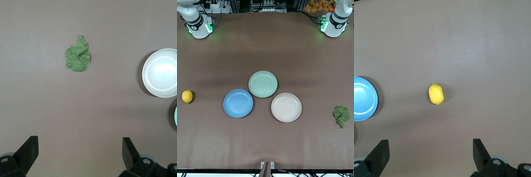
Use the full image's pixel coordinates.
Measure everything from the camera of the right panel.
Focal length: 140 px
Is the lemon located at <436, 93> positioned less than 65 cm from the arm's fingertips?
Yes

